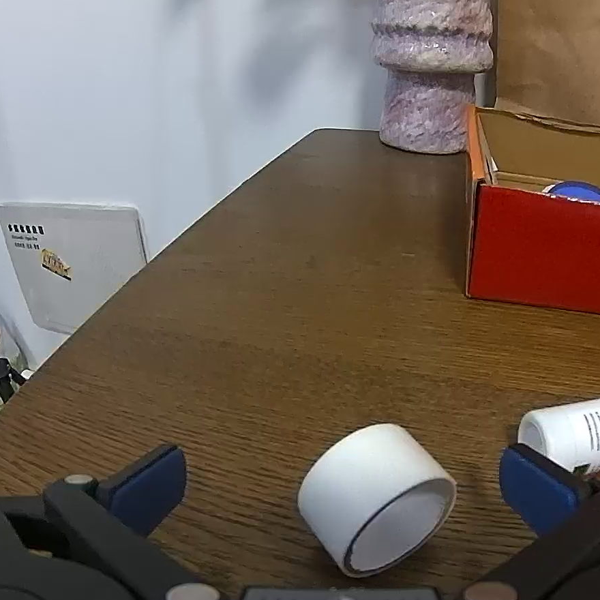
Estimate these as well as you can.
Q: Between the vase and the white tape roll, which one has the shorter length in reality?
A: white tape roll
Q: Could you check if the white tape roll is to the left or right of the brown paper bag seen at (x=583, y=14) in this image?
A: left
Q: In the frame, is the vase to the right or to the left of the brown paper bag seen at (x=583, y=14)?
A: left
